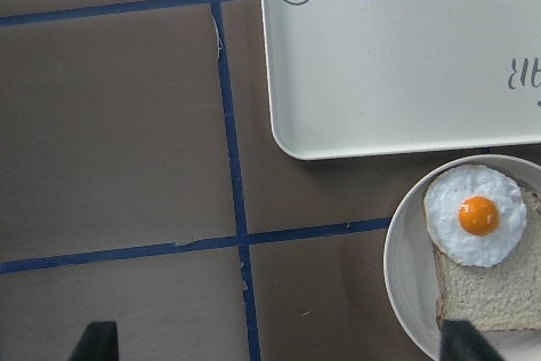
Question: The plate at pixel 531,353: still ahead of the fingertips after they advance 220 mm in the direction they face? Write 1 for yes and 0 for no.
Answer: 1

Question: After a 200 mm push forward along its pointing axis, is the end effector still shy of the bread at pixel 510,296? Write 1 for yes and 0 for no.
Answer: 1

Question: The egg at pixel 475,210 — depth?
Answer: 466 mm

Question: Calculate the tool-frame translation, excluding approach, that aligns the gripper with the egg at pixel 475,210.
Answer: 201 mm right, 33 mm down

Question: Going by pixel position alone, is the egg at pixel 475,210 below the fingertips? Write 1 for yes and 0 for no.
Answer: 0

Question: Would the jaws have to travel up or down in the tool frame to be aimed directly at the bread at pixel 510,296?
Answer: down

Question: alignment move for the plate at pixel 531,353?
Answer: 255 mm right, 163 mm down

